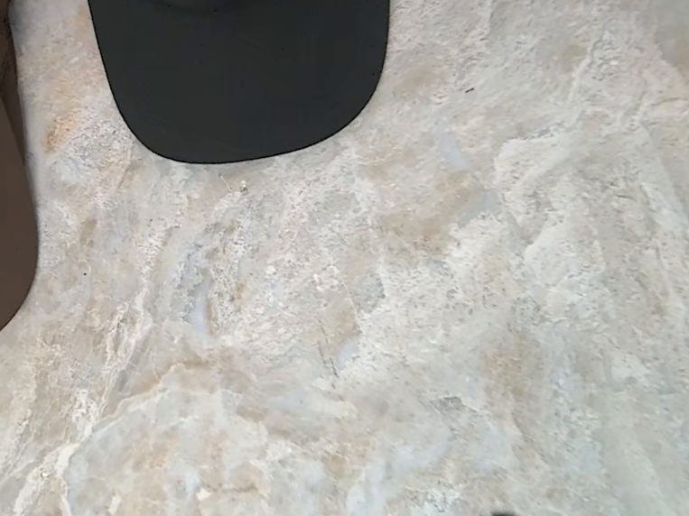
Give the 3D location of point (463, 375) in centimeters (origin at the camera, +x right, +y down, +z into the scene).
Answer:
(5.5, 5.5, 34.0)

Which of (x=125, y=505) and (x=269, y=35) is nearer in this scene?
(x=269, y=35)

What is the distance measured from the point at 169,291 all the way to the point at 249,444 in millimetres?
91

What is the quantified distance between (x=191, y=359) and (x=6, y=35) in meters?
0.225

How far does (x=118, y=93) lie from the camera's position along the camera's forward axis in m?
0.340

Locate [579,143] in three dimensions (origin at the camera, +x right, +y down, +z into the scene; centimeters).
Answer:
(11.4, -5.6, 34.3)

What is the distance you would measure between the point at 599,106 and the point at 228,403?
0.243 meters

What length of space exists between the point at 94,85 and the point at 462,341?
0.838ft

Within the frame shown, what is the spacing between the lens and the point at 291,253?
0.345 metres

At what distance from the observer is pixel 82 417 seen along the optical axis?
0.346m

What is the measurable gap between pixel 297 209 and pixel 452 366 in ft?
0.364

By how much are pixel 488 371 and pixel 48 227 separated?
26.3 cm

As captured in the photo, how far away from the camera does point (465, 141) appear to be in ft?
1.129

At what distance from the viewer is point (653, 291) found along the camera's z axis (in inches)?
13.35

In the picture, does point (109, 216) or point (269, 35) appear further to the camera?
point (109, 216)

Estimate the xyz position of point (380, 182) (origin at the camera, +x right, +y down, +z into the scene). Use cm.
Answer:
(1.6, -4.0, 34.5)

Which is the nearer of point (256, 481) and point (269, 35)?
point (269, 35)

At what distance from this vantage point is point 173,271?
13.65 inches

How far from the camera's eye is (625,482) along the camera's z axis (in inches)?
13.24

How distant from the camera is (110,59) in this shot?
0.336 m

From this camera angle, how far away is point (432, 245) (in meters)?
0.343
